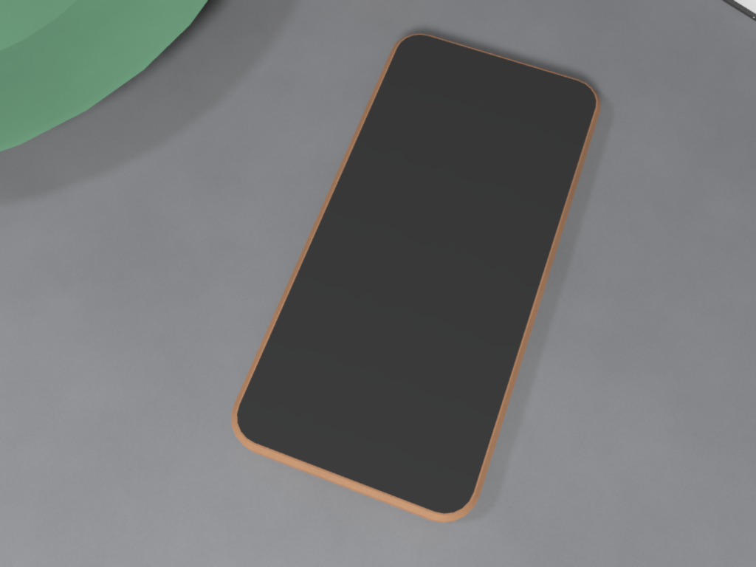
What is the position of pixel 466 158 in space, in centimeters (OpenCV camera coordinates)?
(2.9, -4.1, 25.4)

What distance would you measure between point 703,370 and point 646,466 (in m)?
0.036

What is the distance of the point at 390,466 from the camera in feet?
0.713

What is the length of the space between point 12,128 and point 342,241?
0.111 meters

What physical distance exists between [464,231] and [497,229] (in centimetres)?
1.1

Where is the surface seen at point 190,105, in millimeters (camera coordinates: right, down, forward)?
(-66, -63, 271)

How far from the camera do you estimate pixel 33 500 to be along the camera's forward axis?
222 mm

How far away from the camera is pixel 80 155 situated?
264mm

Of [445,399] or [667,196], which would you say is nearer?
[445,399]

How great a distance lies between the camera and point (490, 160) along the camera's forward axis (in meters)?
0.253

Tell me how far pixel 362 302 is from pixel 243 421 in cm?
5.0

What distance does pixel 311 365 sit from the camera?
228mm

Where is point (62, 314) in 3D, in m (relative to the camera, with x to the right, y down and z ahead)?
(-0.100, 0.010, 0.243)

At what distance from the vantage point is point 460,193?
0.816 ft

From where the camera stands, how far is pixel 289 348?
0.755 feet

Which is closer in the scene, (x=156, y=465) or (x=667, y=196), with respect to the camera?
(x=156, y=465)

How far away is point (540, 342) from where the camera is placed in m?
0.239

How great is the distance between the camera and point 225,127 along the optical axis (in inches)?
10.54

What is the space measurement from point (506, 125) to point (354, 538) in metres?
0.141

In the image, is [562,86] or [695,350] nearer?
[695,350]
